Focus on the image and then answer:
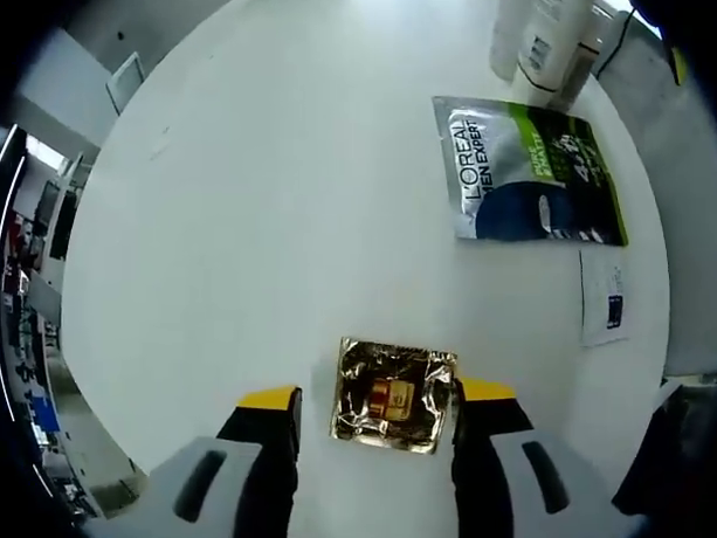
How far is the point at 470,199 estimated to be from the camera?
0.432ft

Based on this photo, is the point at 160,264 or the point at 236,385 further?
the point at 160,264

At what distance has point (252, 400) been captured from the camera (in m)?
0.081

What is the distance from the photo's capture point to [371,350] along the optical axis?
12.8cm

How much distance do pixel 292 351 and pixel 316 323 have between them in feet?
0.075

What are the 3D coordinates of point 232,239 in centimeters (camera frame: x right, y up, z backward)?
(-9.1, 2.1, -16.0)

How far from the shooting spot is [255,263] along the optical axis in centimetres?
15.2

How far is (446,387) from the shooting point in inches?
4.53

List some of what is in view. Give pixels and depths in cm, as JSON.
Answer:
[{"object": "pouch", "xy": [529, 171], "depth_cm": 12.5}, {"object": "foil sachet", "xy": [394, 394], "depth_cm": 12.0}, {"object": "table", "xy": [274, 200], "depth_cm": 15.9}]

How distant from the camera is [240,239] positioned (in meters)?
0.159

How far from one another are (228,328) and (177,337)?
0.063 m

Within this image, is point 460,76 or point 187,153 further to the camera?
point 187,153

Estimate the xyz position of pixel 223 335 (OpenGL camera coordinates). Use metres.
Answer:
(-0.093, -0.045, -0.148)

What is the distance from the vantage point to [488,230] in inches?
4.97

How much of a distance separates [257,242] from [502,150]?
176mm

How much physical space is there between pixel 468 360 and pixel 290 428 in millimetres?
96

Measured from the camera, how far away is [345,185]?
0.150 meters

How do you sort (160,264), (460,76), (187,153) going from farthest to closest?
(187,153)
(160,264)
(460,76)
